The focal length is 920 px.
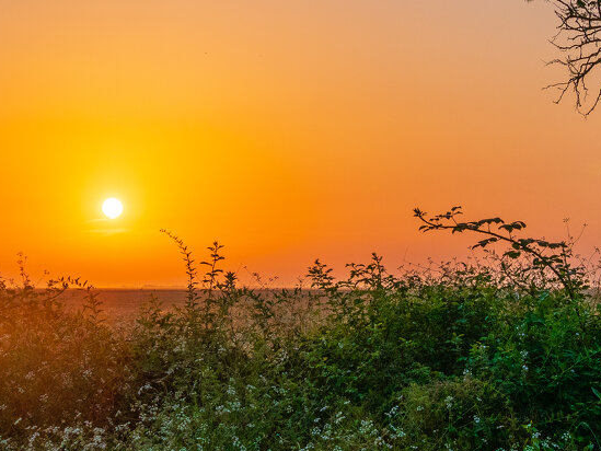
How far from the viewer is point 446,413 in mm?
6635

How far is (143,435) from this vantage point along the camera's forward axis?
777 centimetres

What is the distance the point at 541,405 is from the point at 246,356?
331 cm

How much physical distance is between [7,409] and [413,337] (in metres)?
3.89

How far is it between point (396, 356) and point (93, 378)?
3060 millimetres

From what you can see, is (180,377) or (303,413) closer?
(303,413)

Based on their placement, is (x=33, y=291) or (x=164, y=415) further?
(x=33, y=291)

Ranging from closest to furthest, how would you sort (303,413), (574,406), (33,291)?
(574,406), (303,413), (33,291)

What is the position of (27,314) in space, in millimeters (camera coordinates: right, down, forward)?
(-3218, 1052, 11147)

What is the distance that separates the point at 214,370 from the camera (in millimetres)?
8803

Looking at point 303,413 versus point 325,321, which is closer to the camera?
point 303,413

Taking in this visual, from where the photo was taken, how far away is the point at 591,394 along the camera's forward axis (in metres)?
6.59

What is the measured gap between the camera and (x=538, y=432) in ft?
19.2

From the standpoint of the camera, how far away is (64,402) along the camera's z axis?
29.4 ft

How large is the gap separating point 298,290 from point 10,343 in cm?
307

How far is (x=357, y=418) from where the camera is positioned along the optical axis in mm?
7204

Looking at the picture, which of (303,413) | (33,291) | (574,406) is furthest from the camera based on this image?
(33,291)

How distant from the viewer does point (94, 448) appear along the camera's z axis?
25.1 ft

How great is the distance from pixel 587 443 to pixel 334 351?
2988 millimetres

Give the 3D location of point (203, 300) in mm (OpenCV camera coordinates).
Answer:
(-1050, 812, 10091)

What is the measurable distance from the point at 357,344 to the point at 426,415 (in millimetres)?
1981

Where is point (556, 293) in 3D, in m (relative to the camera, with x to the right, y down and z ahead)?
(2.37, 0.63, 8.39)

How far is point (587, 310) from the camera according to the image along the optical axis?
7.66m
